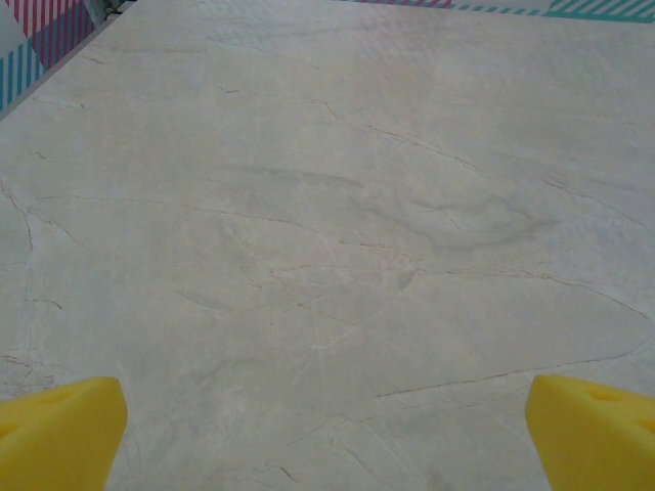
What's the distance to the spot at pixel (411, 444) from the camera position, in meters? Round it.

About 0.14 m

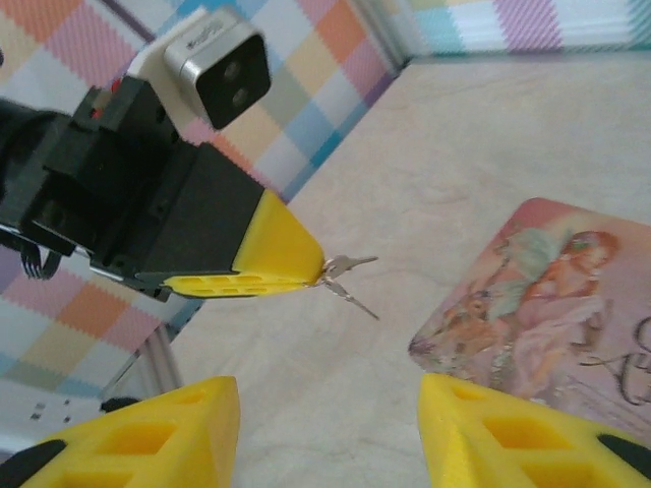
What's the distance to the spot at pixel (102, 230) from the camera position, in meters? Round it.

About 0.15 m

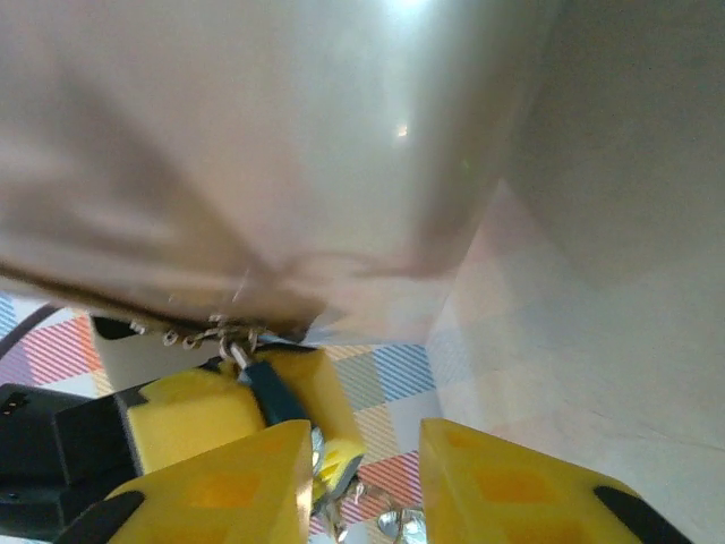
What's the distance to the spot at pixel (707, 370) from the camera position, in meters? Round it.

About 0.10 m

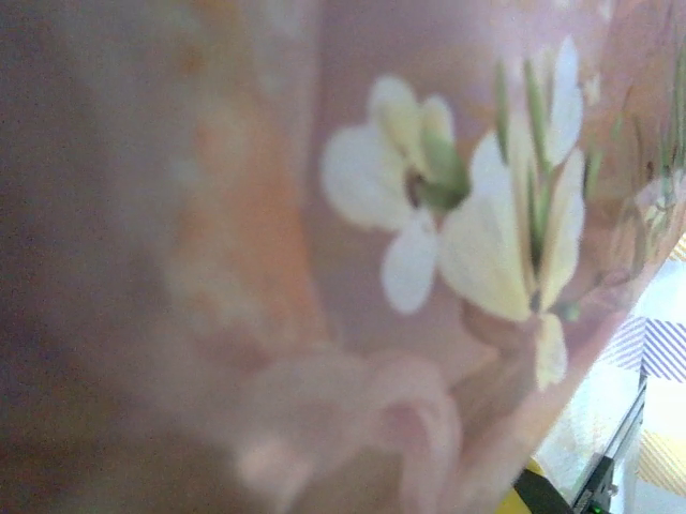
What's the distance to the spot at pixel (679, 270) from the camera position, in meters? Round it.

About 0.57 m

